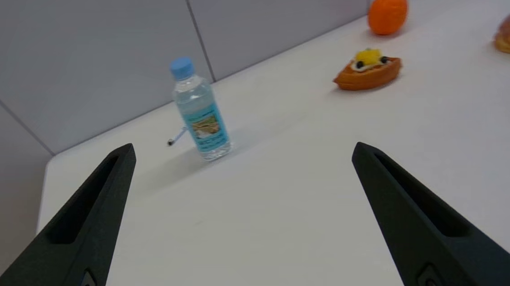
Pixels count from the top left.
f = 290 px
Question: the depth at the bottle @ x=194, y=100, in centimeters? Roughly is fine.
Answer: Around 41 cm.

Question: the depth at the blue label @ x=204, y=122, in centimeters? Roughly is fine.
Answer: Around 44 cm.

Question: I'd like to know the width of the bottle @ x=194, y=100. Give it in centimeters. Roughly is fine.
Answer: Around 5 cm.

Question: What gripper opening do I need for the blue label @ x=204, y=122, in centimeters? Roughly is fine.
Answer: Around 5 cm.

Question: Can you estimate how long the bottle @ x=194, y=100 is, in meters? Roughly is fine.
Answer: Around 0.17 m.

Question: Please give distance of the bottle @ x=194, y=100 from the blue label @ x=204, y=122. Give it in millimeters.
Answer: Around 43 mm.

